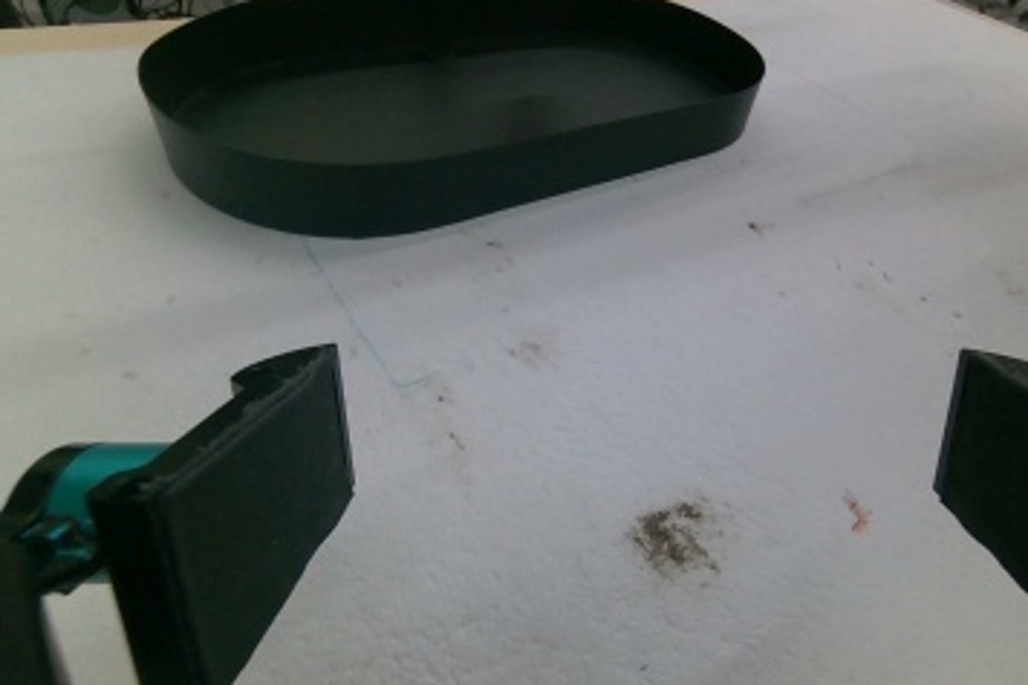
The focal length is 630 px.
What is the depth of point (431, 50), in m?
0.347
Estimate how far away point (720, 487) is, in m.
0.180
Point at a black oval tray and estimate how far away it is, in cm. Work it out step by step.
Pixel: (388, 114)
Edges: (157, 126), (753, 93)
Apparent span = sqrt((753 - 157)**2 + (126 - 93)**2) = 597 px
Real span ~ 26.0 cm
Distance from the camera = focal length * real span / apparent span = 630 * 26.0 / 597 = 27.4 cm
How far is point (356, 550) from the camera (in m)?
0.150
